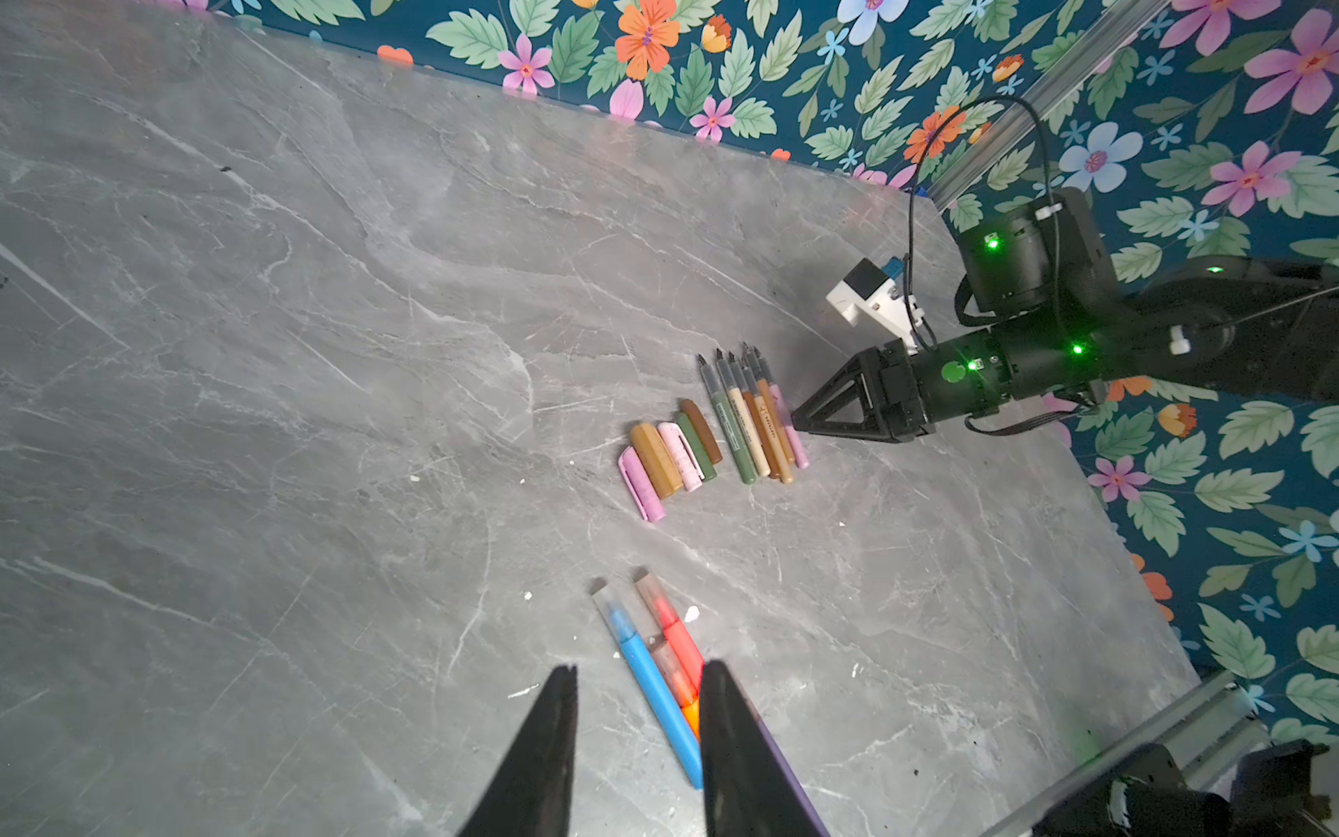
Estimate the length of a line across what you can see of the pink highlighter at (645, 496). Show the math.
Real size: about 5.7 cm
Endpoints: (623, 452), (657, 521)
Size in pixels = sqrt((657 - 623)^2 + (521 - 452)^2) = 77 px
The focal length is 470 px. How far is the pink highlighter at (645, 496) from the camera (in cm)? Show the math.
Depth = focal length * real size / size in pixels = 470 * 5.7 / 77 = 34.8 cm
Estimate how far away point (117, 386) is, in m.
0.273
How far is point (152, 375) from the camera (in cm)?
28.2
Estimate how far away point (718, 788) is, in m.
0.069
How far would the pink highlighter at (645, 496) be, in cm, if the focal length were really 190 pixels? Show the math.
Depth = focal length * real size / size in pixels = 190 * 5.7 / 77 = 14.1 cm
